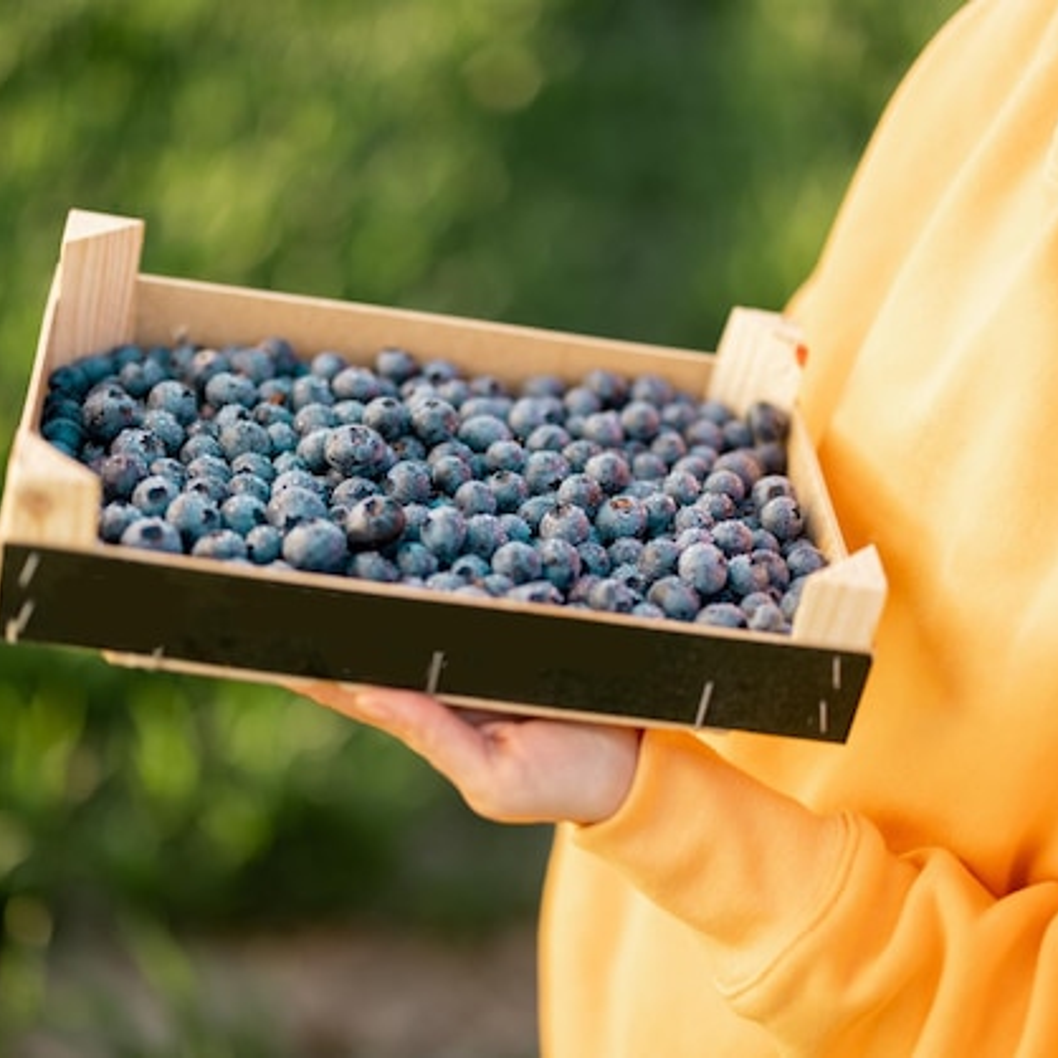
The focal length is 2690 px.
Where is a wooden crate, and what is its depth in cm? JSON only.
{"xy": [406, 621], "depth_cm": 88.8}
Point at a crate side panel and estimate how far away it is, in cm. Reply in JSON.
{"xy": [429, 646], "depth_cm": 89.3}
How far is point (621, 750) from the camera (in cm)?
93.5
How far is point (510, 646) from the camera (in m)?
0.894
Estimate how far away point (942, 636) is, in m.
0.937
